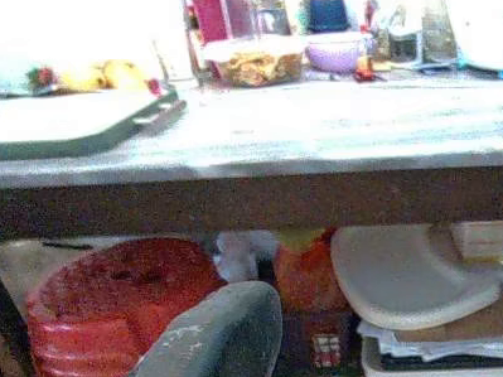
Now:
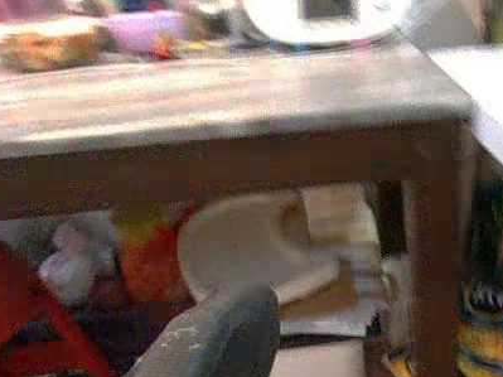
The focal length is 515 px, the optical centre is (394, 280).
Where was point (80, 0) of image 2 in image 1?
[274, 20]
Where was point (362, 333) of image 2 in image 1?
out of view
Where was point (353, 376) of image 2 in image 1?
out of view
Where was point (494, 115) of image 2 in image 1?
out of view
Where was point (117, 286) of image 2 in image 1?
hidden
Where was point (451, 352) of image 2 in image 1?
out of view
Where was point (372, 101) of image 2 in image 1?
out of view
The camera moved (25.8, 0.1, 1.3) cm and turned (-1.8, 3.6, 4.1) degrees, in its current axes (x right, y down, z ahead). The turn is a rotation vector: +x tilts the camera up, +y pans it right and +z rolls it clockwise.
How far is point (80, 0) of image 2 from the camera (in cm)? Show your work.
In image 1: (274, 20)
Lens distortion: small
Without the rotation = (274, 20) rotated by (1.8, -3.6, -4.1) degrees = (217, 5)
Shift in x = 217 − 80 = 137 px
Pixels from centre = 217 − 394 = -177 px
Depth = (focal length × move right − pixels from centre × move ahead) / shift = (515 × 25.8 − (-177) × 1.3) / 137 = (13287 − (-230.1)) / 137 = 13517.1 / 137 = 98.7 cm
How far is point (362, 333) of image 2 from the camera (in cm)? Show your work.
In image 1: out of view, so can't triangulate
Estimated depth ≈ 96.6 cm
